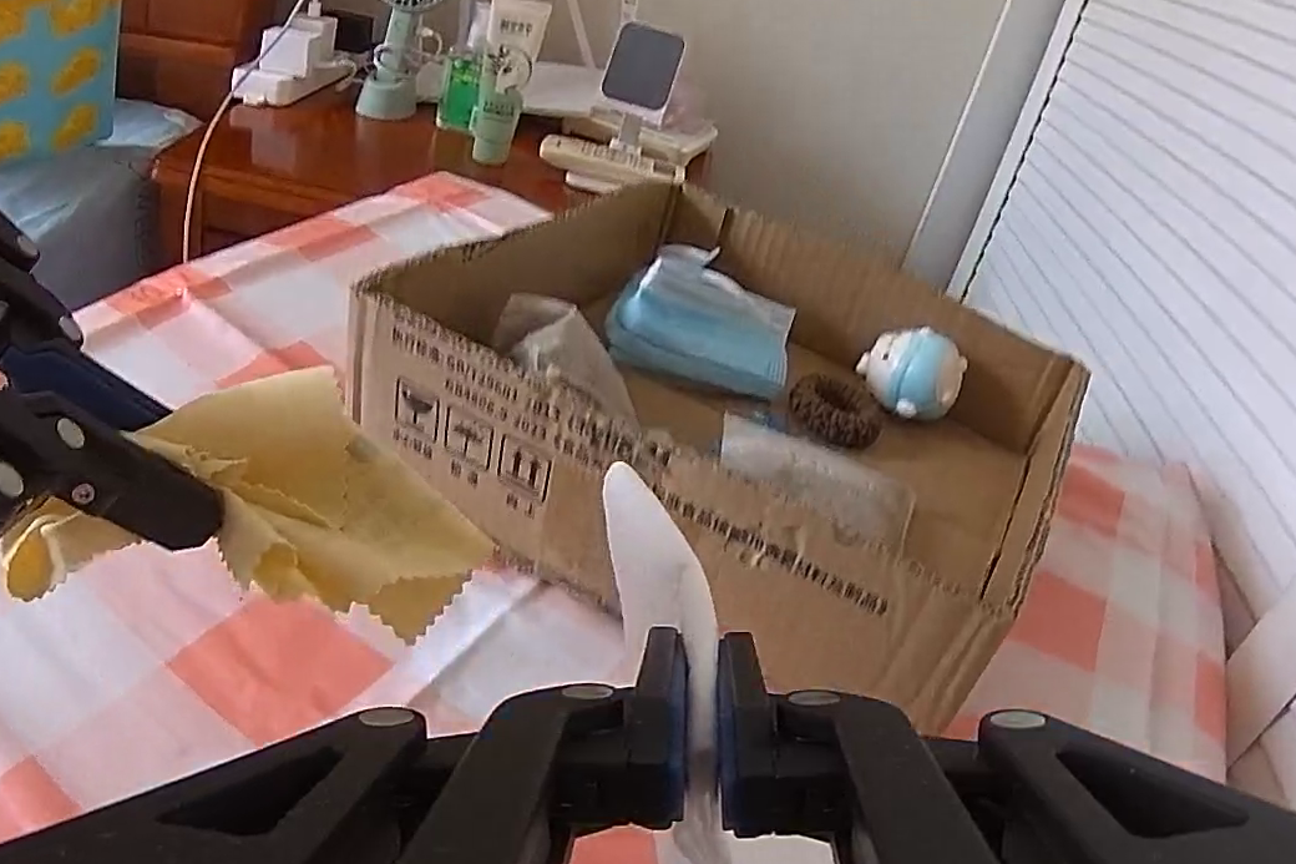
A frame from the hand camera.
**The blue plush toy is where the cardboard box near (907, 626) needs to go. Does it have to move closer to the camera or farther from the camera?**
farther

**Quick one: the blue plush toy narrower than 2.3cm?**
no

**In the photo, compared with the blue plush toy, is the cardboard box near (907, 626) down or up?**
down

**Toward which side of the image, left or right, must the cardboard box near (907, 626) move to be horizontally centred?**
left

